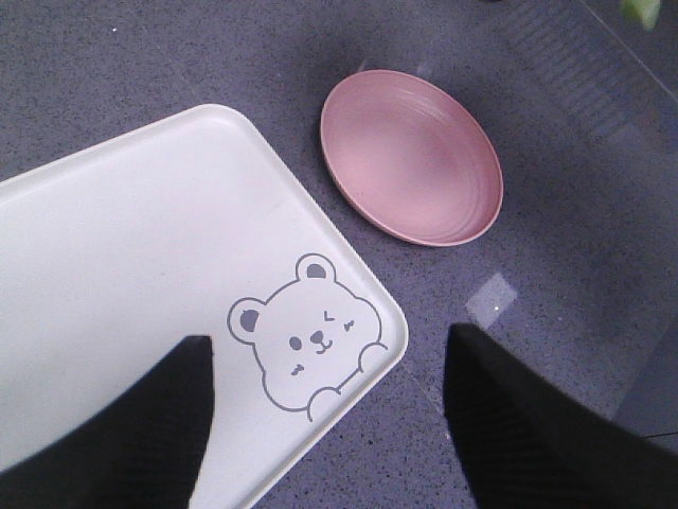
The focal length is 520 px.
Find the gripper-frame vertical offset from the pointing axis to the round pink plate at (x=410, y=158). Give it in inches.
2.1in down.
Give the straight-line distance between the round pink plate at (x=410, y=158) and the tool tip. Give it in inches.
17.0in.
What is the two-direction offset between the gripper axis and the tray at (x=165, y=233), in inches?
4.6in to the left, 2.9in down.
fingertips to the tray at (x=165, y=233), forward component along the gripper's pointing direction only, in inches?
10.5in.
